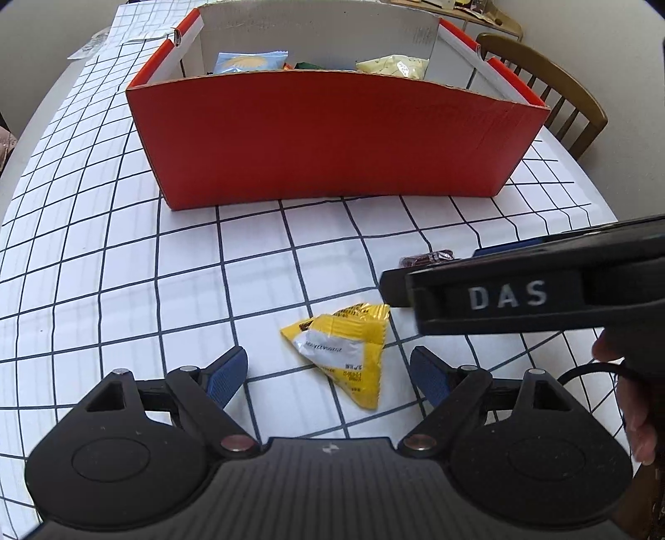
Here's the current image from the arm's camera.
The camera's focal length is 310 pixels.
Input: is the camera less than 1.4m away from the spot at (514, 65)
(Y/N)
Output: Y
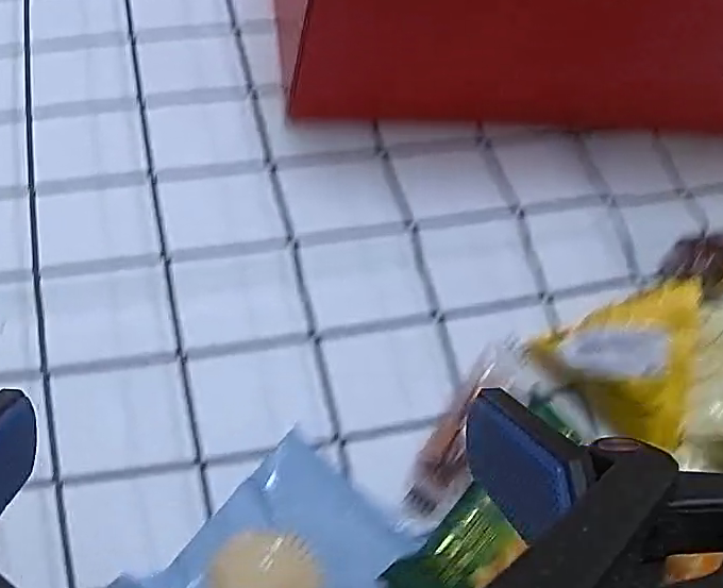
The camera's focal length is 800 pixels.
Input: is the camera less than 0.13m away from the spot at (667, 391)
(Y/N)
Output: N
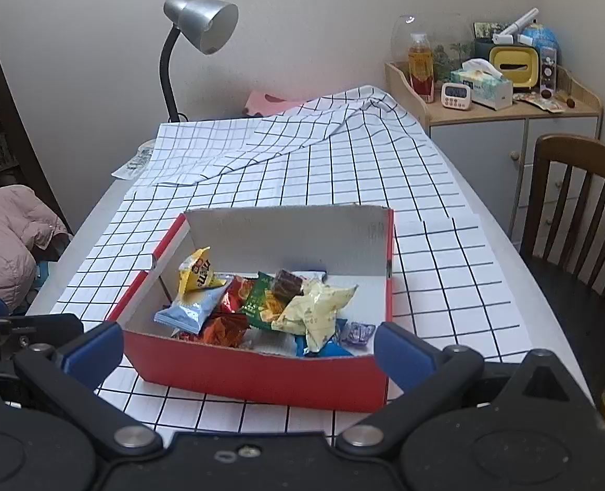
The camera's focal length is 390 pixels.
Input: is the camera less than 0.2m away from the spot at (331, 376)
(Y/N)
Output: N
